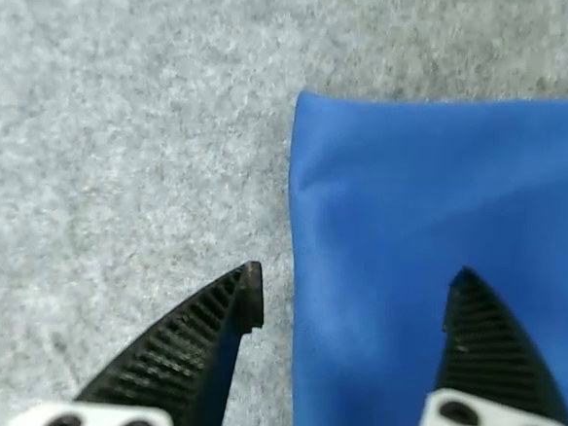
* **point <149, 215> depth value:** 13.9 cm
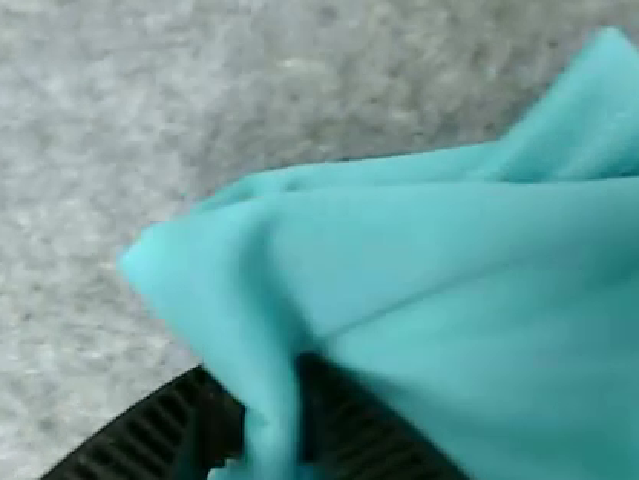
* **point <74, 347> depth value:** 11.7 cm
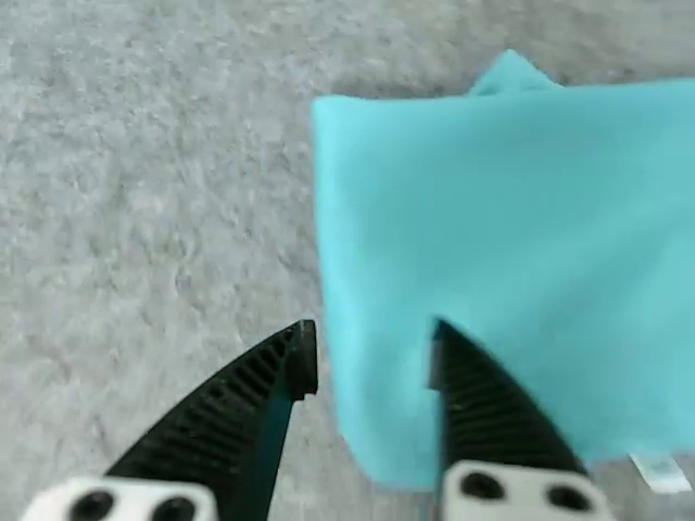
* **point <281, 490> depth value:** 19.3 cm
